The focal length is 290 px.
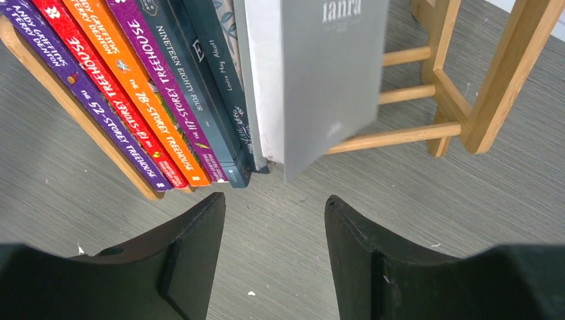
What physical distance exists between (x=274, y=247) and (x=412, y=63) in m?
0.319

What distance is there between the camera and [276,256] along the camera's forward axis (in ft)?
1.387

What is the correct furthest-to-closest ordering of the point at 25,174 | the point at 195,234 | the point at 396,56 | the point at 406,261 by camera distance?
the point at 25,174 → the point at 396,56 → the point at 195,234 → the point at 406,261

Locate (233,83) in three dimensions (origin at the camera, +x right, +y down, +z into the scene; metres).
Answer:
(-0.035, -0.061, 0.220)

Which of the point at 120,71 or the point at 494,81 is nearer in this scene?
the point at 120,71

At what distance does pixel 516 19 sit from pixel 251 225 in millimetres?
360

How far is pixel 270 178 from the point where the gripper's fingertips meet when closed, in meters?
0.266

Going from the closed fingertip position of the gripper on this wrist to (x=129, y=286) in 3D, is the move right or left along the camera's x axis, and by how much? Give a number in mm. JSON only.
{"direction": "left", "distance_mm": 27}

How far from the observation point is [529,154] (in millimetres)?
379

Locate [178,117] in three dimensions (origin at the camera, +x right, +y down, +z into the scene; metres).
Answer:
(-0.084, -0.039, 0.238)

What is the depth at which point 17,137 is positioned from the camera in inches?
17.73

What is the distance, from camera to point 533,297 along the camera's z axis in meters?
0.031

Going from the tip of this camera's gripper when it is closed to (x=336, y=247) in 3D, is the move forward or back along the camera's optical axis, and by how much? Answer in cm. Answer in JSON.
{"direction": "back", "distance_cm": 3.3}

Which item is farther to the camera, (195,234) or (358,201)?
(358,201)

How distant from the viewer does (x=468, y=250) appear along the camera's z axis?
0.395 metres

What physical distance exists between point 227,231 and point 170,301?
14.13 inches

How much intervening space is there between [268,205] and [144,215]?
0.192m

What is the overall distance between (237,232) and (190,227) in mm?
342

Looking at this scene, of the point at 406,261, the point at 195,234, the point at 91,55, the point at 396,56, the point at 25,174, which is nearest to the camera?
the point at 406,261

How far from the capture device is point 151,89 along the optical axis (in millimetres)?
215

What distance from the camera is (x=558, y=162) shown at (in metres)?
0.376

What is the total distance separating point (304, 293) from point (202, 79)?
34.3 cm

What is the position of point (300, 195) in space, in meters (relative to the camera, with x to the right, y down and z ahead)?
(0.031, 0.046, 0.413)

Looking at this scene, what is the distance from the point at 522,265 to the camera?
33 mm

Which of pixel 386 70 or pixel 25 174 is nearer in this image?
pixel 386 70

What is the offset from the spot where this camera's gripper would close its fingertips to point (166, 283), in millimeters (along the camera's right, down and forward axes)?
(-26, 13, -75)

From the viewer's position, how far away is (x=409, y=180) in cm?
39.7
